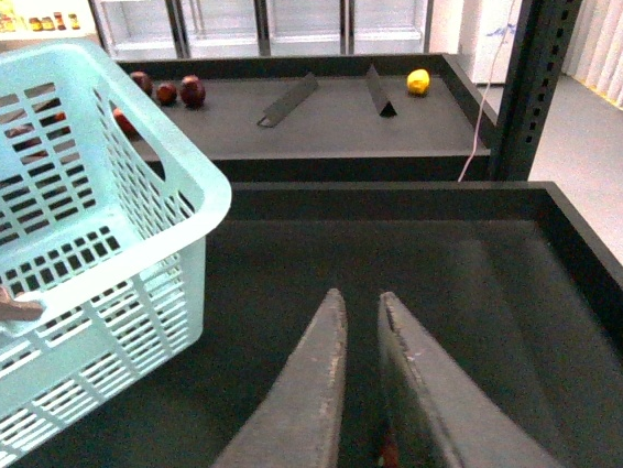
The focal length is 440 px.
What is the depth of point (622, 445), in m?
0.47
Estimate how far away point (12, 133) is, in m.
0.42
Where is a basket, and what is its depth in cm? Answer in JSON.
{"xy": [77, 225], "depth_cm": 47.6}
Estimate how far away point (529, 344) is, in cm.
57.4
